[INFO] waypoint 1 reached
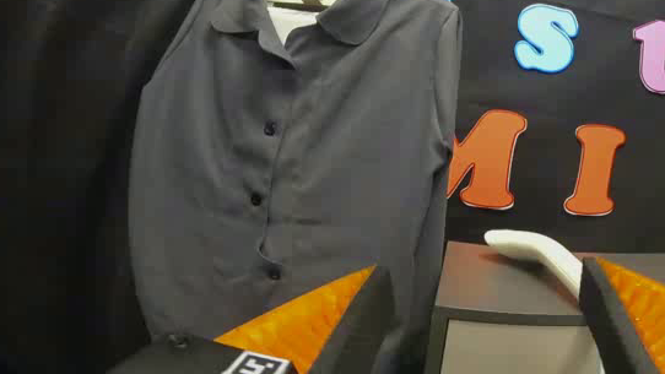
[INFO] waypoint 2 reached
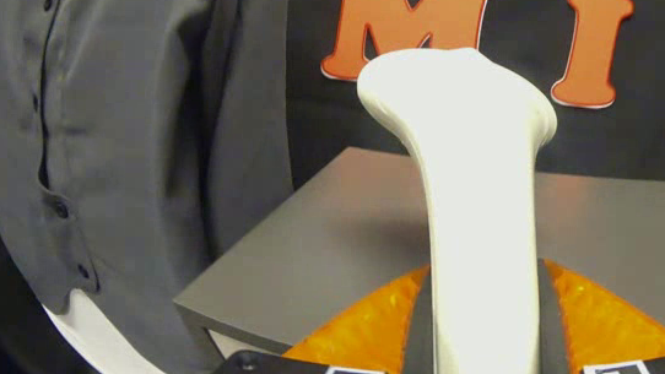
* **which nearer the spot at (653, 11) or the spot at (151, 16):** the spot at (151, 16)
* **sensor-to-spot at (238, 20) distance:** 24.9 cm
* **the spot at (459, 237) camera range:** 12.2 cm
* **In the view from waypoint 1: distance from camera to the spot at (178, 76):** 55.2 cm
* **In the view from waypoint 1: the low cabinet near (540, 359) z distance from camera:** 37.0 cm
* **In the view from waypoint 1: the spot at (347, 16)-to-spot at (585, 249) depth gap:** 61.2 cm
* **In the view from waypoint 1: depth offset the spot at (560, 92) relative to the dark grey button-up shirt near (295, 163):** 54.4 cm
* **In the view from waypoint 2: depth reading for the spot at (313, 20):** 88.6 cm
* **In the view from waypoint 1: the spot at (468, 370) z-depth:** 39.6 cm
